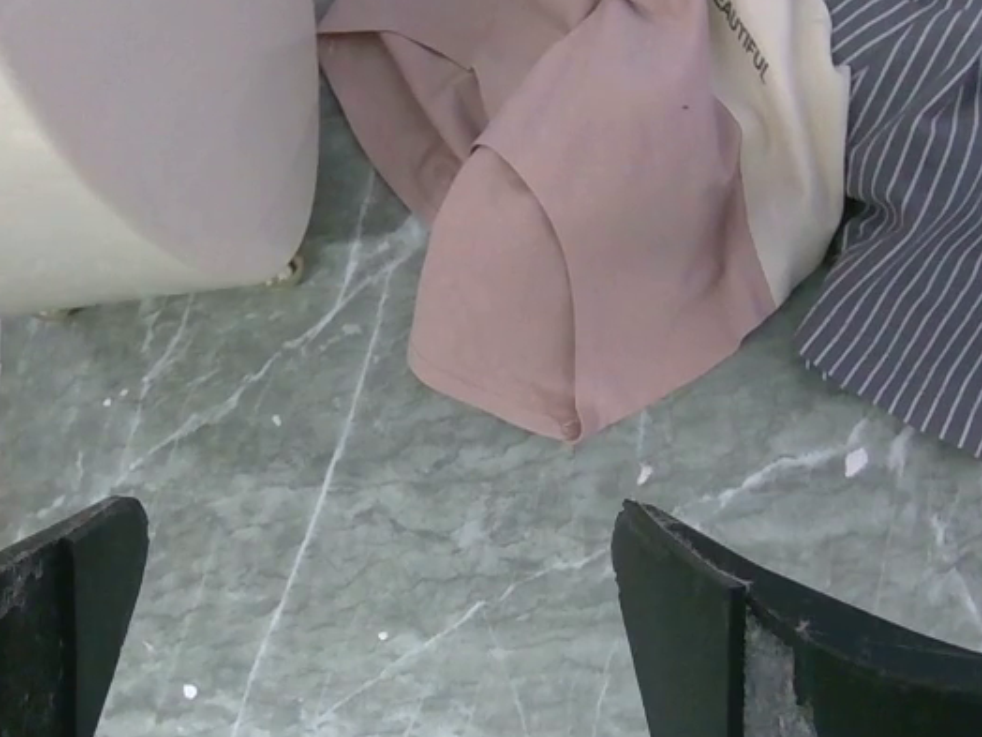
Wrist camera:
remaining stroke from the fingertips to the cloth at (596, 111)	194 mm.
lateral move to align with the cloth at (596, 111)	Right: 73 mm.
